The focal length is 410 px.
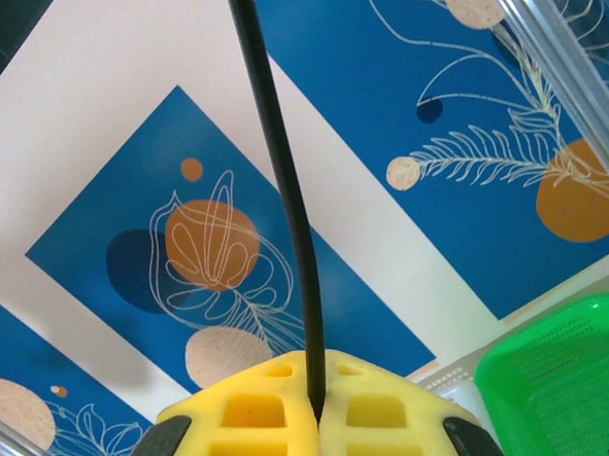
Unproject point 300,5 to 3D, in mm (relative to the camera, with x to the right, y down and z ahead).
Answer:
(-5, -287, 519)

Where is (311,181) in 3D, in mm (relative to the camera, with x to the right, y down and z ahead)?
(11, -69, 606)

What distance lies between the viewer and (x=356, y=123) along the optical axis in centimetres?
56.8

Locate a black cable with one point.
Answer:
(277, 135)

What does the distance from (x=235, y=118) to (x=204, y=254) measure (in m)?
0.229

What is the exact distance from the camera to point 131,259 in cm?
68.7

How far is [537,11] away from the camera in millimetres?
472

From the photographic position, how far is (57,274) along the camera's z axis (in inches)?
27.98

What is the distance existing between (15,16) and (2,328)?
21.73 inches

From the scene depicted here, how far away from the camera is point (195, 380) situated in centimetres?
77.5

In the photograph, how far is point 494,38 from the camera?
51.2 cm

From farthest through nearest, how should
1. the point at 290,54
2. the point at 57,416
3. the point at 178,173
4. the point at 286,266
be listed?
the point at 57,416 > the point at 286,266 > the point at 178,173 > the point at 290,54

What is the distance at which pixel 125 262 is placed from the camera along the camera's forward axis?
0.690m

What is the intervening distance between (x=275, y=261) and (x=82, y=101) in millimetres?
374

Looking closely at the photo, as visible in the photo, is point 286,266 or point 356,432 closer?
point 356,432

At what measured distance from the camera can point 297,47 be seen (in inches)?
21.20

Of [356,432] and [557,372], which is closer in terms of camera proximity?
[356,432]

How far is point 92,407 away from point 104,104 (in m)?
0.609
